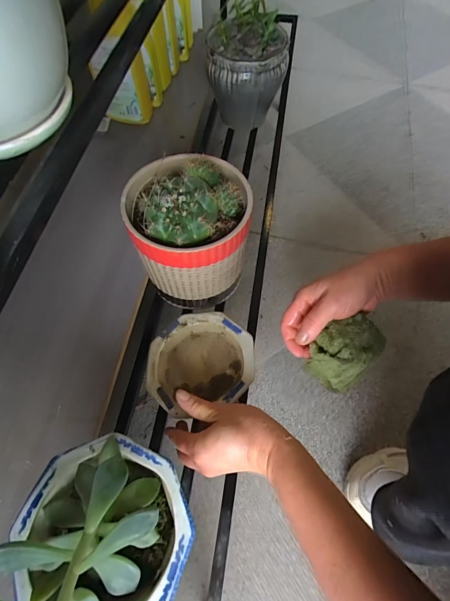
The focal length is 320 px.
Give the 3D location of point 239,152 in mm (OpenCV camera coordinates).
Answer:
(32, -326, 709)

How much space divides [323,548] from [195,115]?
0.68 m

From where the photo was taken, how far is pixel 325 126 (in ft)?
2.51

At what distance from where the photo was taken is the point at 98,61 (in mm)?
510

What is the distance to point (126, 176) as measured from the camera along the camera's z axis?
2.043ft

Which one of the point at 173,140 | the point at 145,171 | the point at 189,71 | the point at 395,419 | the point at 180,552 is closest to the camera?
the point at 180,552

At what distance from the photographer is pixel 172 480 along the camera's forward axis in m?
0.26

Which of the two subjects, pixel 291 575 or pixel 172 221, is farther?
pixel 291 575

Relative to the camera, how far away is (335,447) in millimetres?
460

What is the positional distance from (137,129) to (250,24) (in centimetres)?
25.2

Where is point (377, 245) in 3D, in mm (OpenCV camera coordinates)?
(295, -106, 620)

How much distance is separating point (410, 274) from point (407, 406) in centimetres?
26.8

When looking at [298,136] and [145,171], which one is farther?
[298,136]

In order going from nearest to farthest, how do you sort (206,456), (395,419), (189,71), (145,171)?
(206,456) < (145,171) < (395,419) < (189,71)

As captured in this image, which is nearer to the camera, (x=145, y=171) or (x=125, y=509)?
(x=125, y=509)

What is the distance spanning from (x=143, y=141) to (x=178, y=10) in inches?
9.93

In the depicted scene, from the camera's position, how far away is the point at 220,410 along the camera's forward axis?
0.32 m

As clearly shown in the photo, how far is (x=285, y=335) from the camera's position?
14.06 inches

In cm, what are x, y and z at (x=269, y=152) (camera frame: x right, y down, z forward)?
(10.2, -33.7, 73.1)

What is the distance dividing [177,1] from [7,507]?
810 millimetres

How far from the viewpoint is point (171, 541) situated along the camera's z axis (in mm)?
256

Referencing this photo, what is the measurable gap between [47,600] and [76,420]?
0.551ft

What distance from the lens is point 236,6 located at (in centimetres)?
48.1
